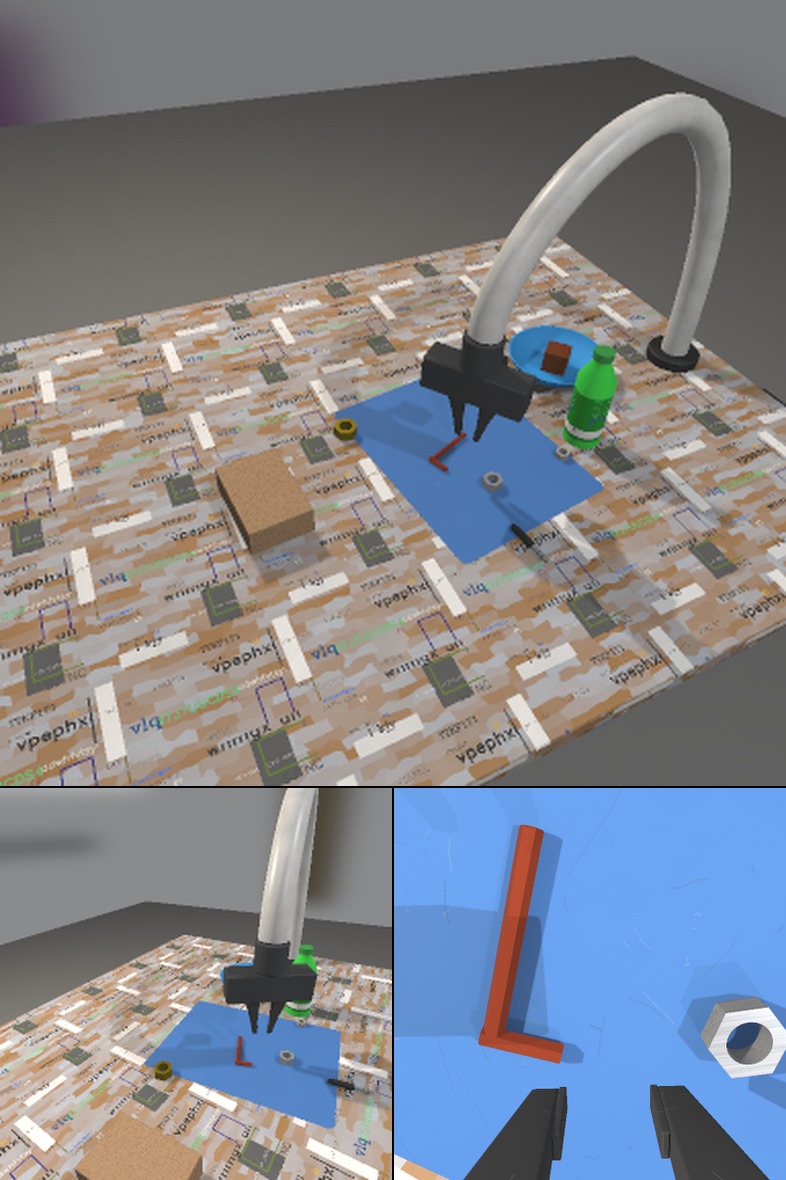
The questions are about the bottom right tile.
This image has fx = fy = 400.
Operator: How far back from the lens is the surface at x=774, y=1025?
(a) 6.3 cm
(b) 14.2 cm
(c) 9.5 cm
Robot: (b) 14.2 cm
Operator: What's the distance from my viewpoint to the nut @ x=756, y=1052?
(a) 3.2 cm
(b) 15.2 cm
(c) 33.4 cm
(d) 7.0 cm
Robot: (b) 15.2 cm
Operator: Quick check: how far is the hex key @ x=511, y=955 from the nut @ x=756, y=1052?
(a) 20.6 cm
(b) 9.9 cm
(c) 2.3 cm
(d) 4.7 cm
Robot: (b) 9.9 cm
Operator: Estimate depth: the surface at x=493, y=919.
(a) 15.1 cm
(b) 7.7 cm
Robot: (a) 15.1 cm
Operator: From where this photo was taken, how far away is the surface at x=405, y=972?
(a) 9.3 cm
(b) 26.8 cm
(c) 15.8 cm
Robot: (c) 15.8 cm
